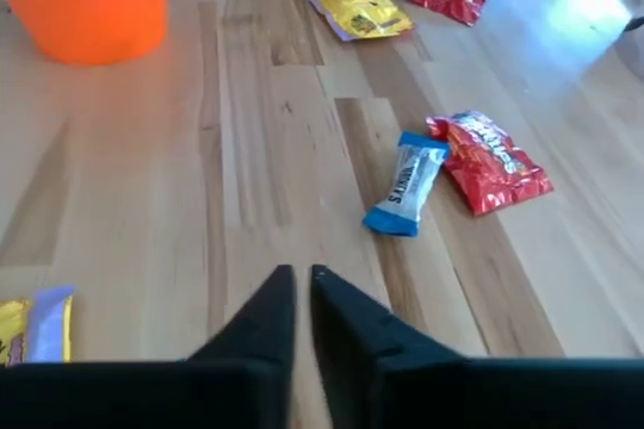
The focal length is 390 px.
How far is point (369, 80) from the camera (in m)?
0.316
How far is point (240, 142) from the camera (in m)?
0.267
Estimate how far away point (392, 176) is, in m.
0.261
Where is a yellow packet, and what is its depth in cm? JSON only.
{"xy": [361, 19], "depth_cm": 34.7}
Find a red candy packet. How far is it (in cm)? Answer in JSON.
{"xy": [499, 178], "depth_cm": 25.7}
